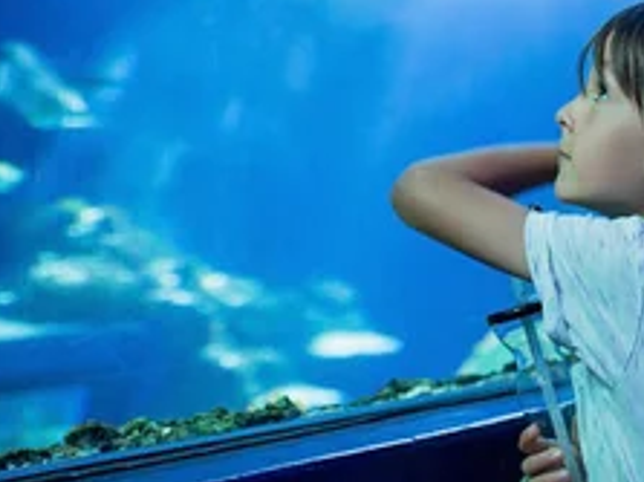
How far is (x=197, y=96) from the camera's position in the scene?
121 ft

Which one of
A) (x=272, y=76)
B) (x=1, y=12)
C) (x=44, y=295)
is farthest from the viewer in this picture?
(x=272, y=76)

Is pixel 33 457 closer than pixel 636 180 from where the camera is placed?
No

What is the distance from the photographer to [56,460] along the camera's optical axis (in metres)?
2.27

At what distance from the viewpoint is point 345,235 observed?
49348 mm

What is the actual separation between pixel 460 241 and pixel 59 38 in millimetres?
31452

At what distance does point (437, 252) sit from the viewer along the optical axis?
3519 centimetres

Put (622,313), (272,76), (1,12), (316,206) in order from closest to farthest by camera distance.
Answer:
(622,313) < (1,12) < (272,76) < (316,206)

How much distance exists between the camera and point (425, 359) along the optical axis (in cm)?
2826

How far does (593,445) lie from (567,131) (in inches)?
19.0

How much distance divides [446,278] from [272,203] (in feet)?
38.1

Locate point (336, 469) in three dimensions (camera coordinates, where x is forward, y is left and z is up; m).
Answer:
(2.08, -0.03, -0.42)

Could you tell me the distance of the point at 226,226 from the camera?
40.9 m

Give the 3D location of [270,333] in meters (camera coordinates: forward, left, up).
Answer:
(17.26, 0.74, -1.40)

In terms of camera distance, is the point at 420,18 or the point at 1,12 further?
the point at 420,18

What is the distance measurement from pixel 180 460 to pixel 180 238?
33.4 metres

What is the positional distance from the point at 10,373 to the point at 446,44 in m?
37.1

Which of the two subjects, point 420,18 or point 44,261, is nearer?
point 44,261

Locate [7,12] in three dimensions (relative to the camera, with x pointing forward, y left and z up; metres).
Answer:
(28.09, 7.49, 5.58)

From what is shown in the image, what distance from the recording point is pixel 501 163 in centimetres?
183

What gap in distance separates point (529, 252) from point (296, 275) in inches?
1626

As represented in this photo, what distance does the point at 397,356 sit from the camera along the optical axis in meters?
23.7

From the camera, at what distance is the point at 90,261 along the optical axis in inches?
629
